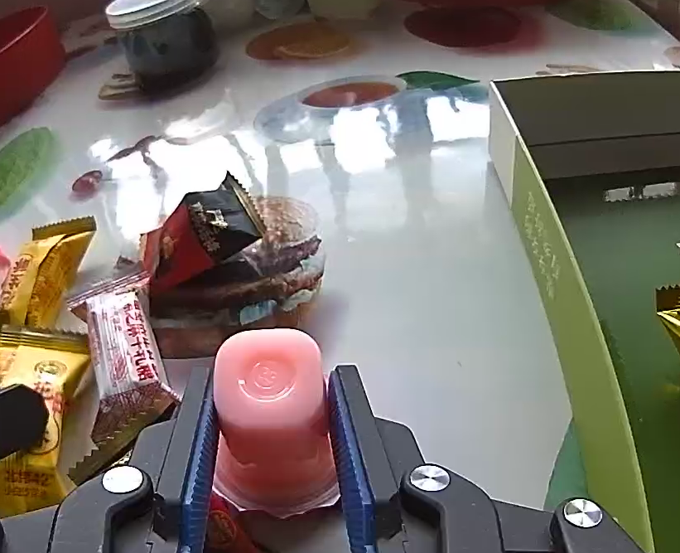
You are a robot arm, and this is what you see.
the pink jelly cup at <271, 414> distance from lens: 105 mm
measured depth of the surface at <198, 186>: 234 mm
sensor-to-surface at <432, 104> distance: 252 mm
